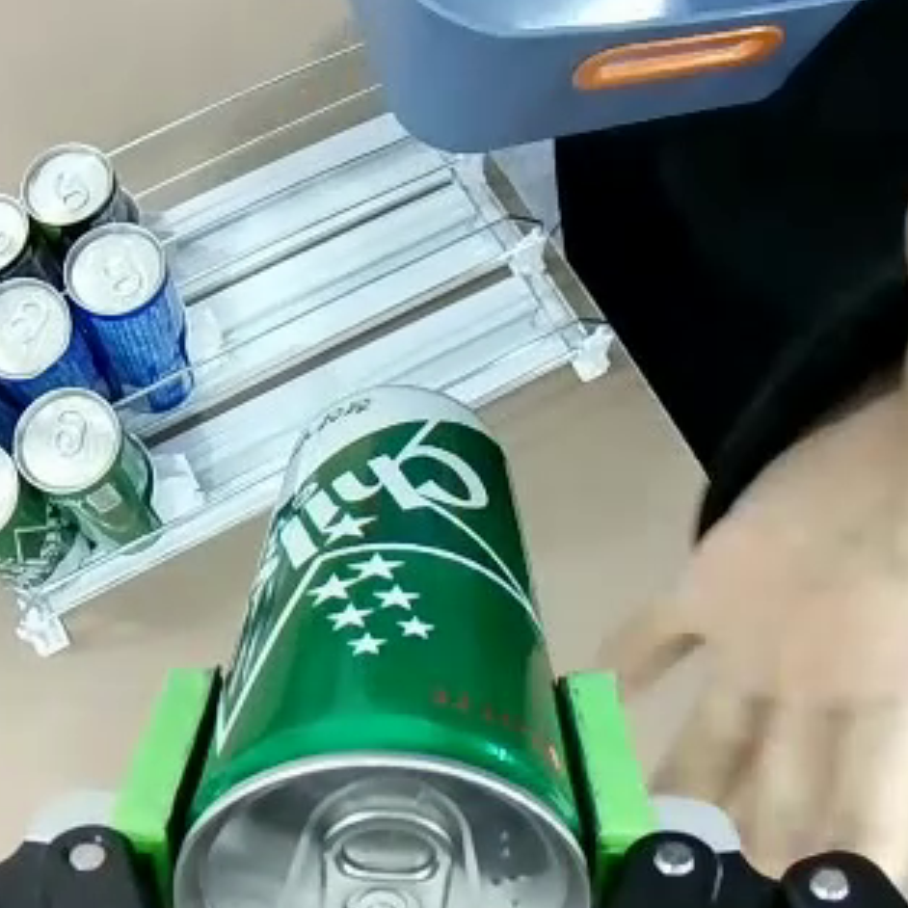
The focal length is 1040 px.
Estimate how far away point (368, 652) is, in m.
0.118
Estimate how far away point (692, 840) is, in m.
0.105
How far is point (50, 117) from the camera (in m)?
0.702
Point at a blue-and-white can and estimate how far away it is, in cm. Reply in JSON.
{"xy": [122, 290], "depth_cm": 49.9}
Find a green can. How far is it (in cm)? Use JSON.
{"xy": [76, 455], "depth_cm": 47.2}
